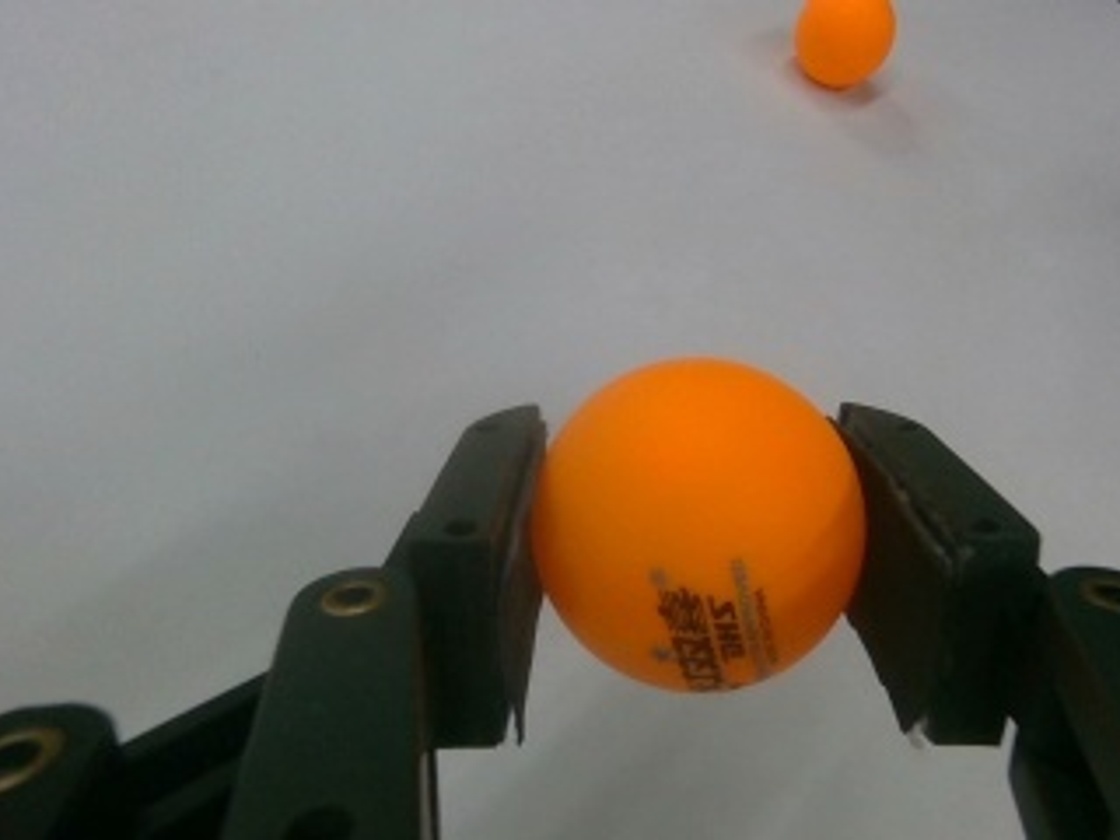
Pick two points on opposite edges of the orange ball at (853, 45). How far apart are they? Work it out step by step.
True size ~ 3.7 cm
Edges: (796, 45), (890, 45)
Size in pixels = 890 - 796 = 94 px
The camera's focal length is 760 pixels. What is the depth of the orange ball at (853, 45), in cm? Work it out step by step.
Depth = focal length * true size / size in pixels = 760 * 3.7 / 94 = 29.9 cm
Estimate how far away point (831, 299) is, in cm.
25.1
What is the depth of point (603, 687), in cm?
17.0
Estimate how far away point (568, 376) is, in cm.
21.5
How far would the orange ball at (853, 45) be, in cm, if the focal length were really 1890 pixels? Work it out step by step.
Depth = focal length * true size / size in pixels = 1890 * 3.7 / 94 = 74.4 cm
